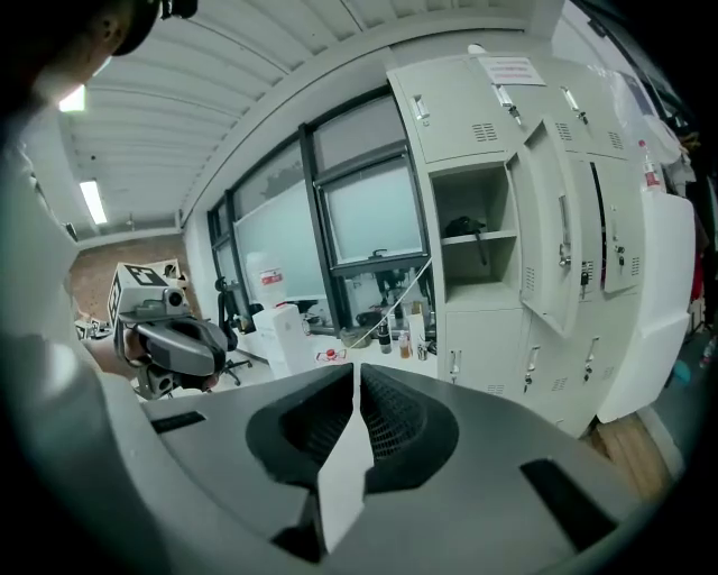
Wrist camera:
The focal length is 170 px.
<question>From the camera, how far is the umbrella located at (470, 229)?
[A] 1.0 m
[B] 0.5 m</question>
<answer>[B]</answer>
<question>camera to the spot at pixel (511, 237) distance pls
[A] 0.7 m
[B] 0.5 m</question>
<answer>[B]</answer>
<question>Please report the distance between the lens and the spot at pixel (373, 161).
[A] 0.2 m
[B] 0.5 m
[C] 2.5 m
[D] 1.1 m</question>
<answer>[D]</answer>
<question>Given the spot at pixel (338, 245) and the spot at pixel (212, 245), return the one farther from the camera.
[A] the spot at pixel (212, 245)
[B] the spot at pixel (338, 245)</question>
<answer>[A]</answer>
<question>Which is closer: the spot at pixel (221, 251), the spot at pixel (244, 247)?
[A] the spot at pixel (221, 251)
[B] the spot at pixel (244, 247)</question>
<answer>[B]</answer>
<question>The umbrella located at (470, 229) is how far from the spot at pixel (244, 247)?
[A] 2.9 m
[B] 1.6 m</question>
<answer>[A]</answer>
<question>How far apart, point to point, are the spot at pixel (338, 245) and the spot at pixel (373, 161)?
[A] 0.8 m
[B] 0.5 m
[C] 0.3 m
[D] 0.2 m</question>
<answer>[A]</answer>
<question>What distance is the spot at pixel (236, 327) from the camera at?
[A] 4.7 m
[B] 8.9 m
[C] 2.5 m</question>
<answer>[C]</answer>
